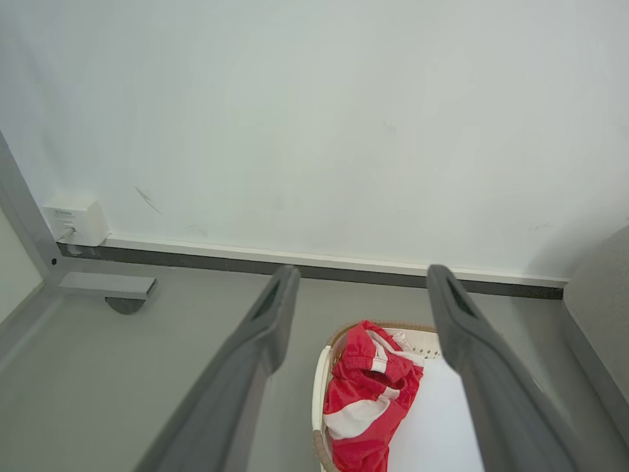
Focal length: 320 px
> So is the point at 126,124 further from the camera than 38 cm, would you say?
Yes
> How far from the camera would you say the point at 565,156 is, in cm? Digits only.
55.6
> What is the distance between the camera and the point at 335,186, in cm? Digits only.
64.6
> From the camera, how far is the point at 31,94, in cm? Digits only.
60.5
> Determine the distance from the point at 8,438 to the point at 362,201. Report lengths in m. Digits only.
0.688
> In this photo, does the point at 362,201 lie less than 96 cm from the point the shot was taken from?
Yes
